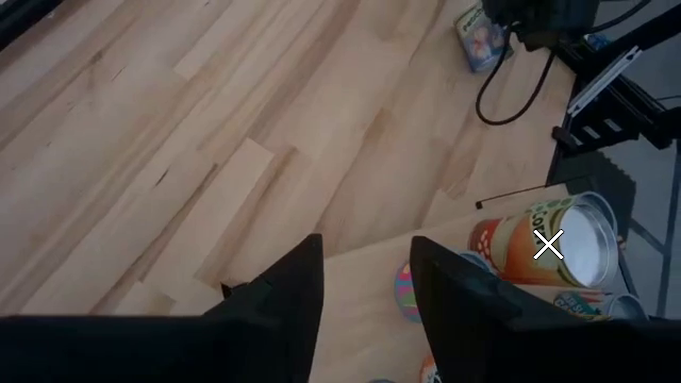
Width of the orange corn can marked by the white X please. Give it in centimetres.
approx. 7.1 cm

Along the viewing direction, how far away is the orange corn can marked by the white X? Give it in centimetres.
approx. 27.4 cm

